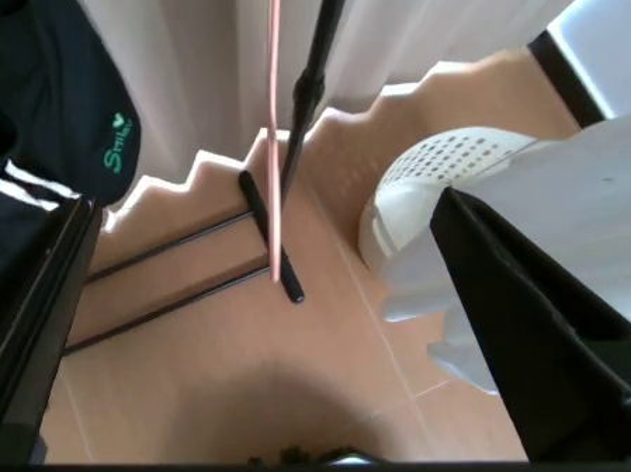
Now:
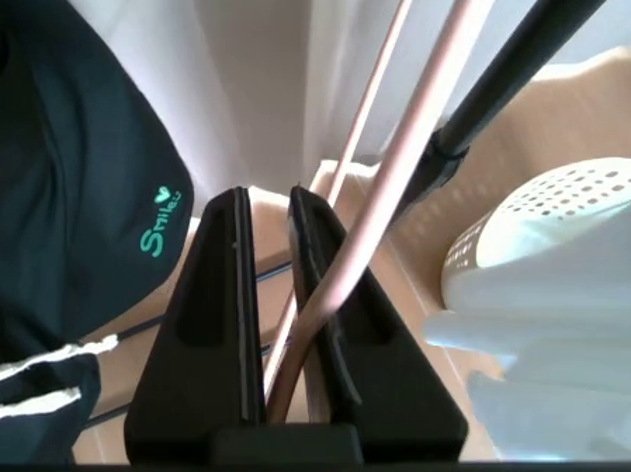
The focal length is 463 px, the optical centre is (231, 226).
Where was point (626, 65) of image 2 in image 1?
[511, 65]
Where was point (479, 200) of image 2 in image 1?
hidden
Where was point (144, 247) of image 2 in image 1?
[107, 163]
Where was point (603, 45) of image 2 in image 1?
[492, 47]
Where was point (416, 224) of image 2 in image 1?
[340, 188]
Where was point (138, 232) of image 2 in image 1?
[102, 151]
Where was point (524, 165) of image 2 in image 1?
hidden
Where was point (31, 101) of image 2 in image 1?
[39, 28]
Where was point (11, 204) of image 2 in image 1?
[26, 93]
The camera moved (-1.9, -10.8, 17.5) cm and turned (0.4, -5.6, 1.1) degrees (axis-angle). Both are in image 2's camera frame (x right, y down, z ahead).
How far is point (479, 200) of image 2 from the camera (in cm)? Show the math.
Match in image 1: hidden, so can't triangulate
Depth by eye ≈ 116.1 cm
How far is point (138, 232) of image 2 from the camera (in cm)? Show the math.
Match in image 1: (102, 151)
Lens distortion: small
Corrected for the turn = (102, 151) rotated by (-0.4, 5.6, -1.1) degrees = (148, 158)
Disparity in y = 158 - 232 = -74 px
Pixels from centre = 158 - 226 = -68 px
Depth = (focal length · move down - pixels from centre · move ahead) / disparity = (463 · (-10.8) - (-68) · 17.5) / (-74) = (-5000.4 - (-1190)) / (-74) = -3810.4 / (-74) = 51.5 cm
